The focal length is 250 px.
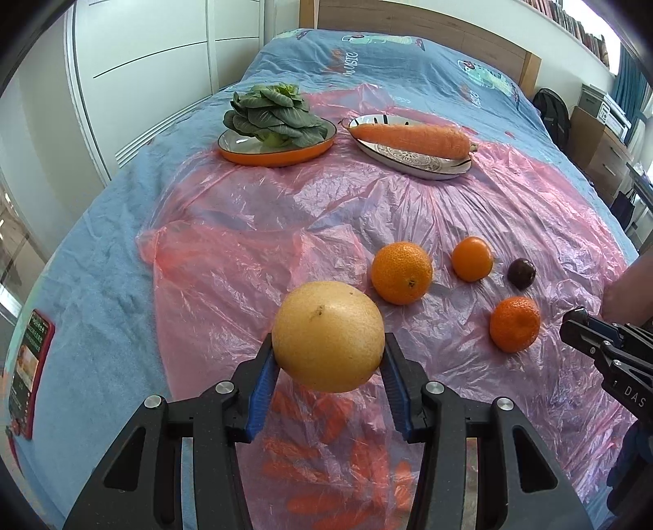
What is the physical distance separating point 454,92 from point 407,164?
803mm

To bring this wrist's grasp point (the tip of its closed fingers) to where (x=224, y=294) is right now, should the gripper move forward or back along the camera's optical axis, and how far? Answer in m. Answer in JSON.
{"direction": "forward", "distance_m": 0.029}

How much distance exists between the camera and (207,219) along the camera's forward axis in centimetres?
20.4

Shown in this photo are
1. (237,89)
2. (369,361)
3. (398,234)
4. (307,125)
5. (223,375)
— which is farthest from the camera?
(237,89)

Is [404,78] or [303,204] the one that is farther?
[404,78]

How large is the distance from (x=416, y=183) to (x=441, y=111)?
43.7 centimetres

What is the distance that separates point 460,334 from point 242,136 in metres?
0.366

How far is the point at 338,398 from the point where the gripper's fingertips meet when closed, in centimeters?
3.8

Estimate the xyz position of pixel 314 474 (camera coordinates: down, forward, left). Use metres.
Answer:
(0.107, 0.104, 0.007)

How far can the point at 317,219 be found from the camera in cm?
20.7

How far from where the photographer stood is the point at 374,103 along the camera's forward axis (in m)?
0.392

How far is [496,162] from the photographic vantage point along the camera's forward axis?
338mm

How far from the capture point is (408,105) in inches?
18.80

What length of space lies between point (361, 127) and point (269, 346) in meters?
0.287

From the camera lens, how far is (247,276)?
170 millimetres

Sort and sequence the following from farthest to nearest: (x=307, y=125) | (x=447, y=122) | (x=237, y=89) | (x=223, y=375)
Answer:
(x=237, y=89)
(x=447, y=122)
(x=307, y=125)
(x=223, y=375)

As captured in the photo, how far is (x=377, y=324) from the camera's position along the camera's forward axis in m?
0.098

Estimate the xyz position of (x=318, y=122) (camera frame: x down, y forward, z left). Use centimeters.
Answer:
(-21.8, 30.8, 1.3)

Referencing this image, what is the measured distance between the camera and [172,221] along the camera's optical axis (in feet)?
0.669

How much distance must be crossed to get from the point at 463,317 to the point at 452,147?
0.254 m

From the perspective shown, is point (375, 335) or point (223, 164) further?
point (223, 164)

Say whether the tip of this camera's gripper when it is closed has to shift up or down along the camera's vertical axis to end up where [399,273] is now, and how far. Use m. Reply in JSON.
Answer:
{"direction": "up", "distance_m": 0.036}

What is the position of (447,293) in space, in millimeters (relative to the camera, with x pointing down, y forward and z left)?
(14, 182, -95)

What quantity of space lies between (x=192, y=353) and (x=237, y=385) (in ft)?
0.261

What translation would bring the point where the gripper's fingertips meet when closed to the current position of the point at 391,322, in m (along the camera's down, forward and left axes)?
(-0.003, 0.036, -0.044)

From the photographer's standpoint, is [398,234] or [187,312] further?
[398,234]

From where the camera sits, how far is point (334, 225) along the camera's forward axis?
8.10 inches
